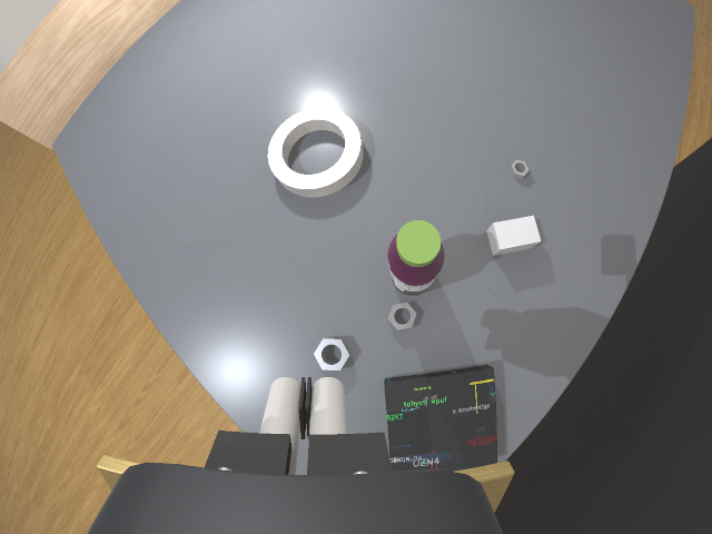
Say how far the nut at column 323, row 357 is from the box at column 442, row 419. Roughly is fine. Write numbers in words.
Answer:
Fourteen centimetres.
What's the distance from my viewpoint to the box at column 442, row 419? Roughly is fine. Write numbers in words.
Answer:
Twenty-nine centimetres.
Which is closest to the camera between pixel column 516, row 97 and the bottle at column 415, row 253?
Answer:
The bottle at column 415, row 253.
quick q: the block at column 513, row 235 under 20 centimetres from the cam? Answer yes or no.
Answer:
No.
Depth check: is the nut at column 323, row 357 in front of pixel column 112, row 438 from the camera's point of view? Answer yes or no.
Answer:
Yes.
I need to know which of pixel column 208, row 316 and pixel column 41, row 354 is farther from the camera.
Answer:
Pixel column 41, row 354.
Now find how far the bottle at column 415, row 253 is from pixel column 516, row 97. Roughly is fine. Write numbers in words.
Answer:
Thirty-two centimetres.
